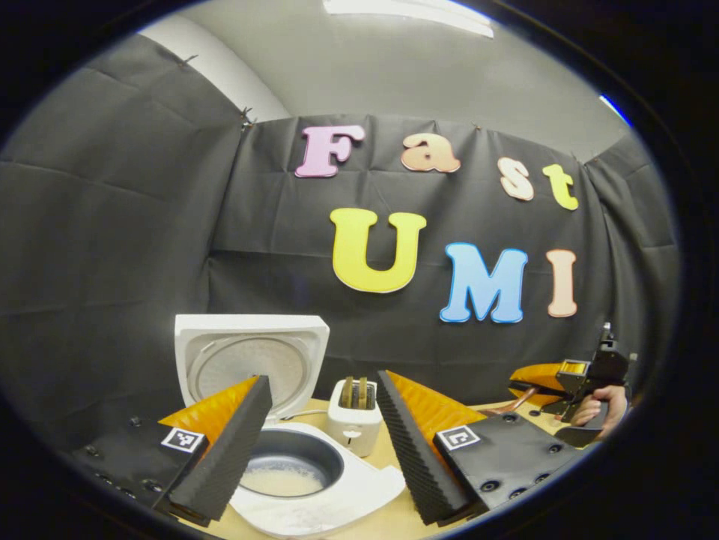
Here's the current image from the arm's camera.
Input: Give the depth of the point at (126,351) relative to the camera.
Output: 42.7 centimetres
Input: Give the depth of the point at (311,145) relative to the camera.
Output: 96.1 centimetres
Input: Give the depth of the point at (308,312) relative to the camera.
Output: 84.0 centimetres
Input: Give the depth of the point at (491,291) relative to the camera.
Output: 80.0 centimetres
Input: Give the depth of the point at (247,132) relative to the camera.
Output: 97.7 centimetres
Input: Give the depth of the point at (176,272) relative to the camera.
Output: 67.2 centimetres
